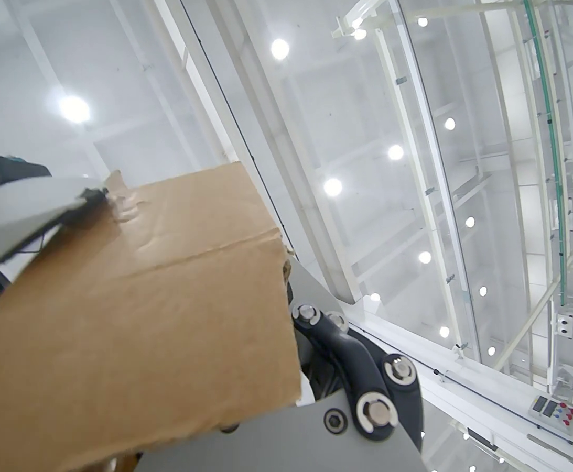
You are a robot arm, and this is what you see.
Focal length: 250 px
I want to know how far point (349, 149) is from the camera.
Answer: Approx. 4.60 m.
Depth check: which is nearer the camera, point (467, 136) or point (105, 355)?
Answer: Point (105, 355).
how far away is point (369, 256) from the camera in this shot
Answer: Approx. 5.33 m.
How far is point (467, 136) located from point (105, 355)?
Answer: Approx. 5.49 m.
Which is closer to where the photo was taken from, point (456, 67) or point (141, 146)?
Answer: Point (456, 67).
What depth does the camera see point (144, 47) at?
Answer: Approx. 4.45 m.
